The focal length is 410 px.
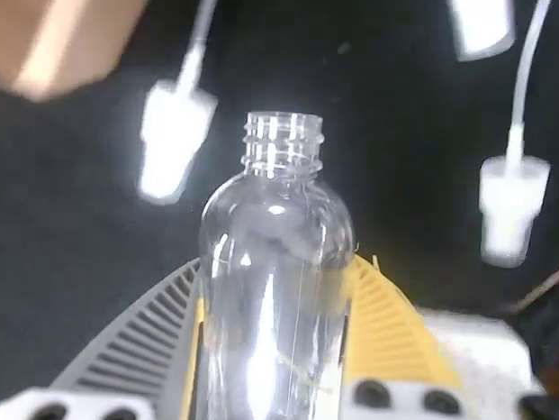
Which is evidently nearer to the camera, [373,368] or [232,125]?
[373,368]

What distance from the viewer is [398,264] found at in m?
0.195

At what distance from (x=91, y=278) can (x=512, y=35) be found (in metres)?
0.211

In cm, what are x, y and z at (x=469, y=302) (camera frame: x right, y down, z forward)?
(9.3, 4.5, 20.3)

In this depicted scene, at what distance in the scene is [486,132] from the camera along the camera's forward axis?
17.1 cm

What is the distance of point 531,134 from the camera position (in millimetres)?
171

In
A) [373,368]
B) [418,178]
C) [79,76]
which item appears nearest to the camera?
[373,368]

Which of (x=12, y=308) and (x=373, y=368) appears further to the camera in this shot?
(x=12, y=308)

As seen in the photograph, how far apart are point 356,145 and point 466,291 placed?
0.092 m

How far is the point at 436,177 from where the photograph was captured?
179 millimetres

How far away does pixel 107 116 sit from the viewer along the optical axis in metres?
0.170

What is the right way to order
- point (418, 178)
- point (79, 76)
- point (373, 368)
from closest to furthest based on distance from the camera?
1. point (373, 368)
2. point (79, 76)
3. point (418, 178)

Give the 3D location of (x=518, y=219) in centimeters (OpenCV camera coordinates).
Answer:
(10.4, 0.4, 18.0)

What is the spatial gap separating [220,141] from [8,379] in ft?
0.611

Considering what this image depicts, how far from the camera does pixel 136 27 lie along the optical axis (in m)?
0.158

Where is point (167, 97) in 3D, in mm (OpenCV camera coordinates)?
(-46, -46, 166)

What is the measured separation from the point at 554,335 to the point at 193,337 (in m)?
0.195

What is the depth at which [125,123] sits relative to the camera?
6.75 inches

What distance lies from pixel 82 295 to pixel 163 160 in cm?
8.6

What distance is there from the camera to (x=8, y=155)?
177mm

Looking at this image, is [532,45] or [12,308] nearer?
[532,45]

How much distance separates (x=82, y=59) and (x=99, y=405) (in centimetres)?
11.0

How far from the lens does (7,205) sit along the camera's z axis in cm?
18.6
